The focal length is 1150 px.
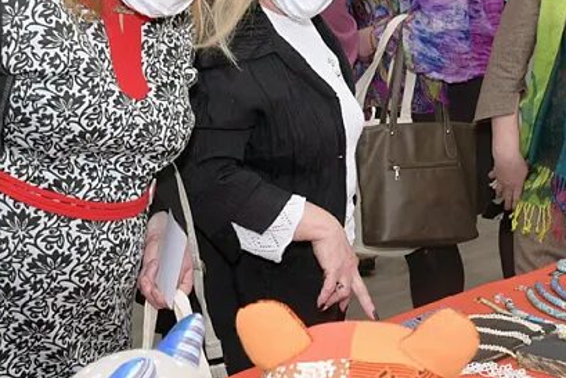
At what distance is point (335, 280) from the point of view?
72.4 inches

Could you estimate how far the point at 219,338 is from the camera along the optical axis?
1998mm

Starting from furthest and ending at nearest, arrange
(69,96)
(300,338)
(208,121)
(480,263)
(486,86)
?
(480,263) > (486,86) > (208,121) > (69,96) > (300,338)

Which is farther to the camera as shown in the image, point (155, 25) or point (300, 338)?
point (155, 25)

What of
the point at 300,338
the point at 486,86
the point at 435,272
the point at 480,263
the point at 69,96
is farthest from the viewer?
the point at 480,263

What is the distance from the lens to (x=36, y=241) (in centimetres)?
151

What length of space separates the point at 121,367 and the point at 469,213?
200 centimetres

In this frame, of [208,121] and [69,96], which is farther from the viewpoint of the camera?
[208,121]

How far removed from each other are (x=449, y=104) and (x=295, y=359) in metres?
2.58

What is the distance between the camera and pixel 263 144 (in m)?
1.89

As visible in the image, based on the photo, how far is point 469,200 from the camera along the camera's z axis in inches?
109

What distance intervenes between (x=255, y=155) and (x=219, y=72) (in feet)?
0.49

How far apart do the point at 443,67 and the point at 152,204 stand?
5.55ft

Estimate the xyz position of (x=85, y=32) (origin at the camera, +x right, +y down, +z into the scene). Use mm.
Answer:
(-251, -199, 1473)

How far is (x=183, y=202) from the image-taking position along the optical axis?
5.88 feet

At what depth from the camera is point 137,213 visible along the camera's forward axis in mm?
1613

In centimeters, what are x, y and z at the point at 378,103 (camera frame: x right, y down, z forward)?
(26, -24, 315)

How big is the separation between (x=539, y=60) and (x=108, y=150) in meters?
1.23

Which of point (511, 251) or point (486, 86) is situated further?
point (511, 251)

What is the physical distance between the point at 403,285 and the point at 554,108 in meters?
2.07

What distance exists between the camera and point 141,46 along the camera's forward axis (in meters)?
1.57

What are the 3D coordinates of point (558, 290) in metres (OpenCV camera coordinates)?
(0.46, 0.17, 1.91)

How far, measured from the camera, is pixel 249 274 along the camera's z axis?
197cm
